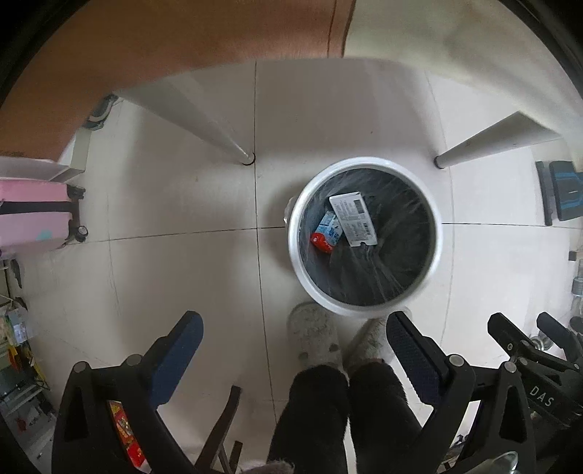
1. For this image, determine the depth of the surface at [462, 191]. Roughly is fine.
53cm
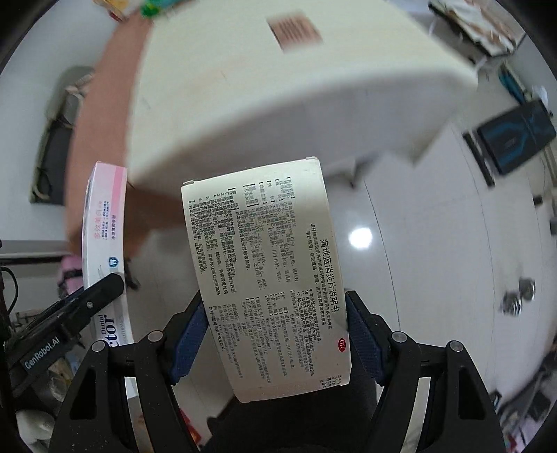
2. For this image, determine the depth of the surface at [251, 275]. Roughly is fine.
10cm
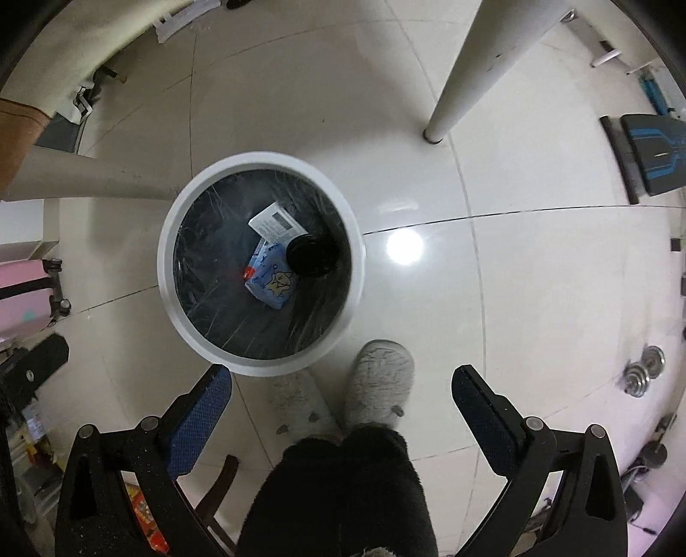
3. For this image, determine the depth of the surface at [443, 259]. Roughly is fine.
48cm
